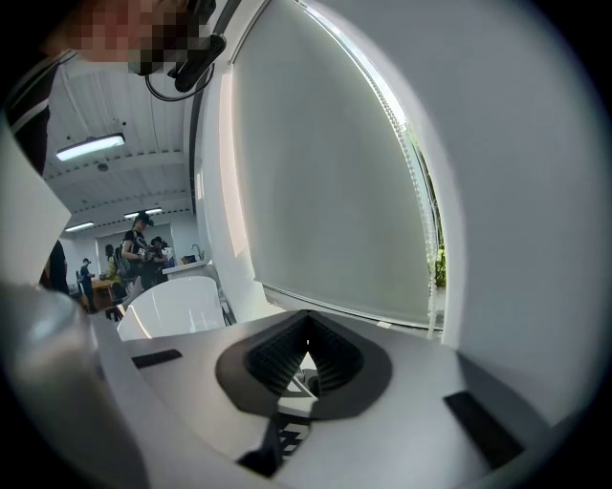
For this image, determine the depth of pixel (338, 209).
~286 millimetres
Pixel (284, 181) or pixel (382, 144), farther from camera?
Pixel (284, 181)
How much greater is the camera distance to pixel (323, 206) than to pixel (373, 269)?
~64 millimetres
Tell me the distance between the camera and pixel (199, 179).
~1916 millimetres
How far back from the lens is pixel (250, 282)?
~730 millimetres
Can you measure pixel (338, 209) to pixel (323, 206)?
~39 millimetres
